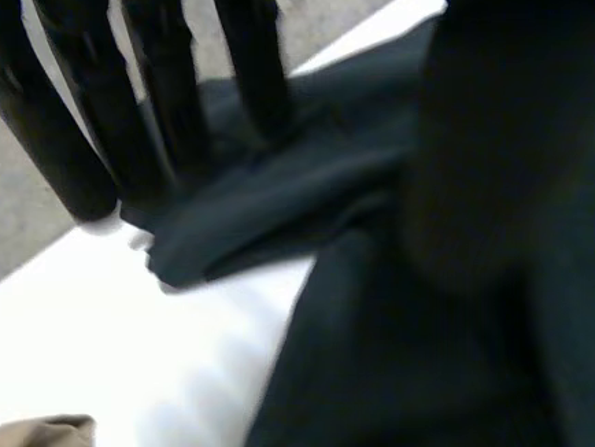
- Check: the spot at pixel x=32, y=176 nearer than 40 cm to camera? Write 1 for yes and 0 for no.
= 0
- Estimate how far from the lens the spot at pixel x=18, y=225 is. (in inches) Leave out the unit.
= 21.8
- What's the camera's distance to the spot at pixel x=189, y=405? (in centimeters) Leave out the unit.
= 25.3
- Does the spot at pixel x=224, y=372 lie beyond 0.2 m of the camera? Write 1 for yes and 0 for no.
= 1
